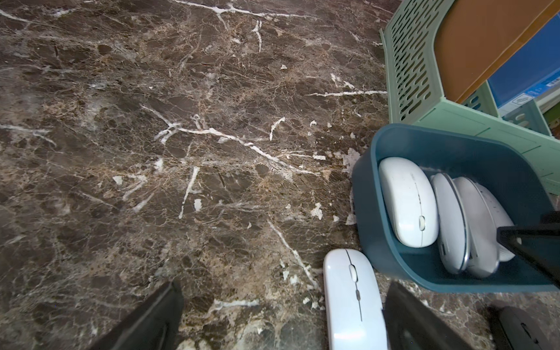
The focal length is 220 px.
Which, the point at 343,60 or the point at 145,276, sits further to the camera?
the point at 343,60

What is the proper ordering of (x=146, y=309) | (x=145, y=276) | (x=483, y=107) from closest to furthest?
(x=146, y=309) < (x=145, y=276) < (x=483, y=107)

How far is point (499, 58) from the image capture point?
0.665 ft

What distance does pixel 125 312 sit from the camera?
189mm

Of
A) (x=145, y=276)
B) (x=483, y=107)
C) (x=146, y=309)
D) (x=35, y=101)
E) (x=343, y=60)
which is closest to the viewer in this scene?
(x=146, y=309)

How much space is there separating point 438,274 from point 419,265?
0.02 meters

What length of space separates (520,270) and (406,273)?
20.6 centimetres

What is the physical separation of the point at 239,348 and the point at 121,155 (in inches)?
8.47

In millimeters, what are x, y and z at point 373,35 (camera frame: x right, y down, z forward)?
(187, -260, 425)

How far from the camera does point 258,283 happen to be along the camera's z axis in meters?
0.22

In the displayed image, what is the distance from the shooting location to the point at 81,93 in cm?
25.1

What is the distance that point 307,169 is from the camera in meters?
0.28

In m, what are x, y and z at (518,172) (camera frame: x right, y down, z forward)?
(0.312, -0.004, 0.282)

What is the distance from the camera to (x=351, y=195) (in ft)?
0.92

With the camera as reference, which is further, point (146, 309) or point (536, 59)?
point (536, 59)

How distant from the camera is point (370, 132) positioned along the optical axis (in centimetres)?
32.8

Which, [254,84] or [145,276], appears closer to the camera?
[145,276]

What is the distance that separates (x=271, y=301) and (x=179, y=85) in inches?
10.42

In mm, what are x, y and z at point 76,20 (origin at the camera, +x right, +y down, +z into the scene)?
(-270, -192, 286)

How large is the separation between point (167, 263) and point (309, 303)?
142 millimetres

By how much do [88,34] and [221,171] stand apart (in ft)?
0.82

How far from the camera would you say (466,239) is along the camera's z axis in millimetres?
234

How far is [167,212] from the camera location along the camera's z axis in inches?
8.86
